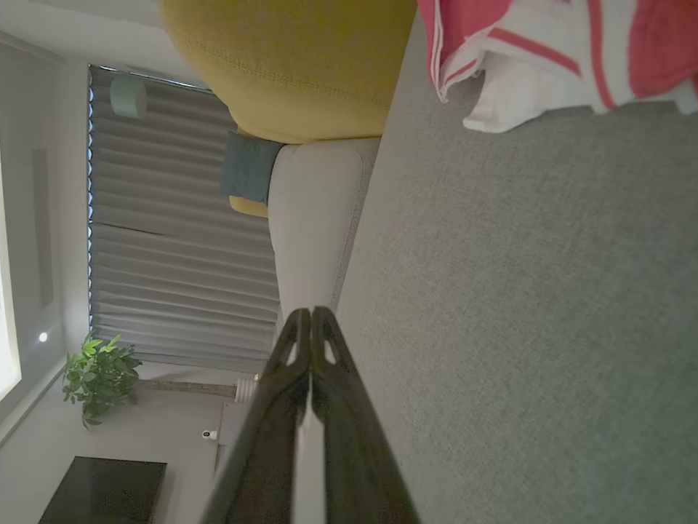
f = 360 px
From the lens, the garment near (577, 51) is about 0.12 meters away.
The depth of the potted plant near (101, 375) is 2.95 meters.
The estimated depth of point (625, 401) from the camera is 0.12 meters.
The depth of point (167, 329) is 3.88 meters.
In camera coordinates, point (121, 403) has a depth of 3.13 meters.
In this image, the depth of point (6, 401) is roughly 2.70 meters.
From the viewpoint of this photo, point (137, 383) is 3.23 meters away.
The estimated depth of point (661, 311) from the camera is 0.12 meters.
